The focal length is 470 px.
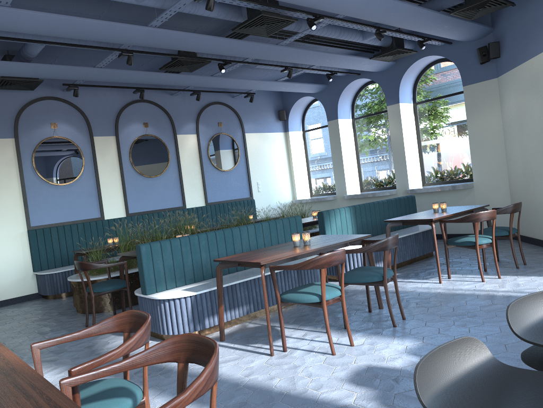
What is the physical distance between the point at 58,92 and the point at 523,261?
7.75 meters

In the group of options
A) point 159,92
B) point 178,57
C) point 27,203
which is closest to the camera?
point 178,57

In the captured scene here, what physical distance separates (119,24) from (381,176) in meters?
6.52

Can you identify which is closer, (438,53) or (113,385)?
(113,385)

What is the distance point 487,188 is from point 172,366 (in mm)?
6398

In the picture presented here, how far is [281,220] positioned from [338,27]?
11.5 ft

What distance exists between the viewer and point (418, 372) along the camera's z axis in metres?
1.15

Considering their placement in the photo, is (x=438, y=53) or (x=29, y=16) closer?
(x=29, y=16)

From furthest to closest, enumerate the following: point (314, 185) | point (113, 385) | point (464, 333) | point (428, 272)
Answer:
1. point (314, 185)
2. point (428, 272)
3. point (464, 333)
4. point (113, 385)

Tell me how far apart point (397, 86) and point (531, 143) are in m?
3.00

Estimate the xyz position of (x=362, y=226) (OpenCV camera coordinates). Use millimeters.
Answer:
(1314, 324, 6753)

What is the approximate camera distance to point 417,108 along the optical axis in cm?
944

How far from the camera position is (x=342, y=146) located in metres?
10.4

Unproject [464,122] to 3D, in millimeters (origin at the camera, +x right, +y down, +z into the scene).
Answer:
(3587, -1515, 8751)

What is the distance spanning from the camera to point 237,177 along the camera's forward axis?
1065 centimetres

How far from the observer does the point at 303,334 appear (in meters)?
4.21

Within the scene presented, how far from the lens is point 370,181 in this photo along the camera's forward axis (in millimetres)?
10522

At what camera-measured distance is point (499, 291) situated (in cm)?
480

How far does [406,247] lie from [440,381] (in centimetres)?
570

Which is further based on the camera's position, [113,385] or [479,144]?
[479,144]

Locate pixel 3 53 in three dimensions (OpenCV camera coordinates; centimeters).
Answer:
(-413, -231, 724)

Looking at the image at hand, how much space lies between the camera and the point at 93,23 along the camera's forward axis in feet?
17.5

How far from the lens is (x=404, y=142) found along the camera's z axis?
9205mm
